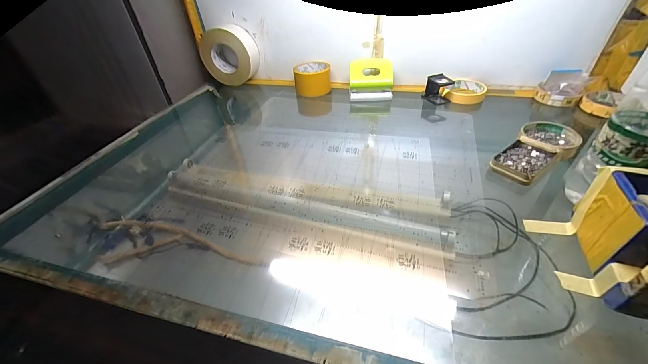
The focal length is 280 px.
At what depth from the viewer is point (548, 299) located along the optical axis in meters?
0.44

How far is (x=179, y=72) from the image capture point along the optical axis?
2.998 ft

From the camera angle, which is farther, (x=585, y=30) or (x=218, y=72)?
(x=218, y=72)

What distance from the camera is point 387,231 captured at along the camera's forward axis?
349 millimetres

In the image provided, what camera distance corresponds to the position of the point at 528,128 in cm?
49.5

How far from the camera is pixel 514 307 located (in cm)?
43.5

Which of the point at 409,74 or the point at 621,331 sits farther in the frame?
the point at 409,74

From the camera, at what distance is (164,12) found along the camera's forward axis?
796mm

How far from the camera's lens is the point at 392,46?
666 millimetres

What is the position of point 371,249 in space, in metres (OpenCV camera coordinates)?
(0.057, 0.080, 0.330)

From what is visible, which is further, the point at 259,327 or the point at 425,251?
the point at 425,251

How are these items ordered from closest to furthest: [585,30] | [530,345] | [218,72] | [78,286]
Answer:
[78,286]
[530,345]
[585,30]
[218,72]

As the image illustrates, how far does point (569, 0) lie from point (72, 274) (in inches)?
36.83

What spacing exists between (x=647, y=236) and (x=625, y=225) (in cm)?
1.8

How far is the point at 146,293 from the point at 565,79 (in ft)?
2.72

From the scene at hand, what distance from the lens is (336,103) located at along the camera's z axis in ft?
2.51

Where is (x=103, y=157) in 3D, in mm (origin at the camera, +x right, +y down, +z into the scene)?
(-424, -47, 537)

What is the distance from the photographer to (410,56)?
2.216 feet

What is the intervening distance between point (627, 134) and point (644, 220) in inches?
4.36

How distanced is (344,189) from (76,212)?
0.52 meters

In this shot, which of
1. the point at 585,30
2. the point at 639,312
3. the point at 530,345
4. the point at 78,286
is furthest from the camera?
the point at 585,30

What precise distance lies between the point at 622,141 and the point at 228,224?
46.7 cm

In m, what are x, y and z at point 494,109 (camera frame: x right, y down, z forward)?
(0.424, -0.179, 0.693)
